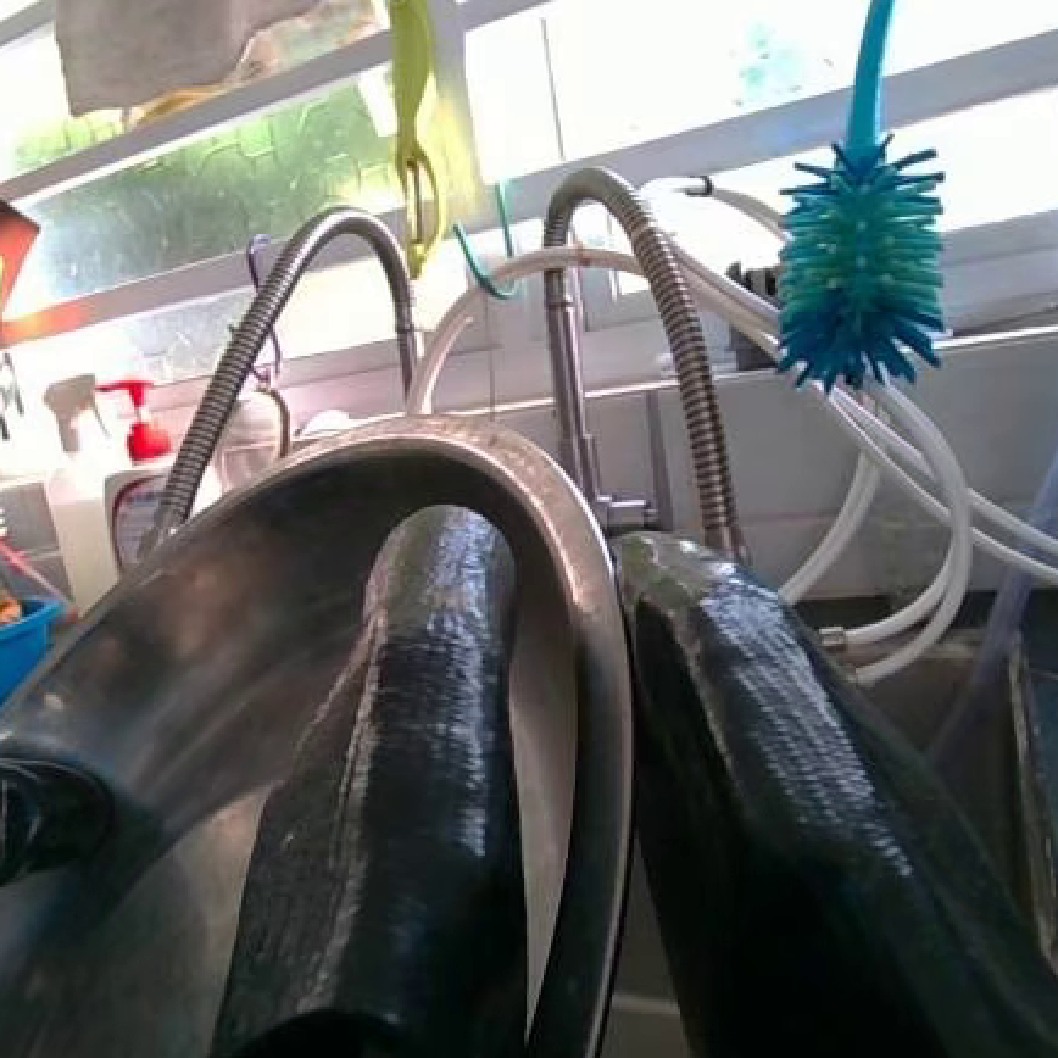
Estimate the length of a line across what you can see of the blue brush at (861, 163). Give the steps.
True size: about 12.5 cm
Edges: (861, 45), (861, 383)
Apparent size = 383 - 45 = 338 px
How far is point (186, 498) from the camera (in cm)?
41.2
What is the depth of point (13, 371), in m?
0.769
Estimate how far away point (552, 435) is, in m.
0.553
